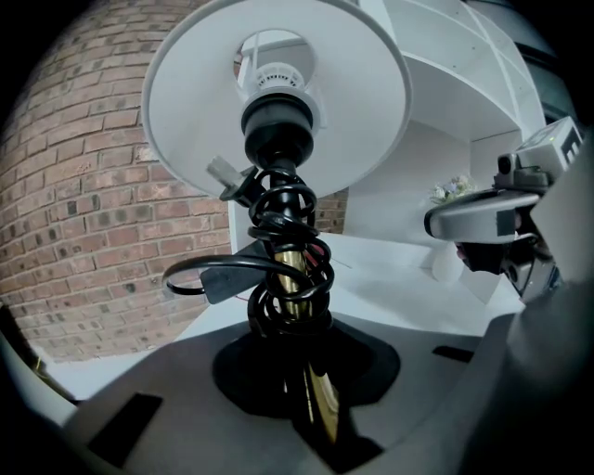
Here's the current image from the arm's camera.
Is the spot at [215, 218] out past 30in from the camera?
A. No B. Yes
A.
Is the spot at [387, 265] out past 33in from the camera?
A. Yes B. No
B.
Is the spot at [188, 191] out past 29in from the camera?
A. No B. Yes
A.
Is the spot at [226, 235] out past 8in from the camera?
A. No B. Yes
B.
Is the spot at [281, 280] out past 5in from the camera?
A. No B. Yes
A.
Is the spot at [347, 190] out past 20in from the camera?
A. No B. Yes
B.
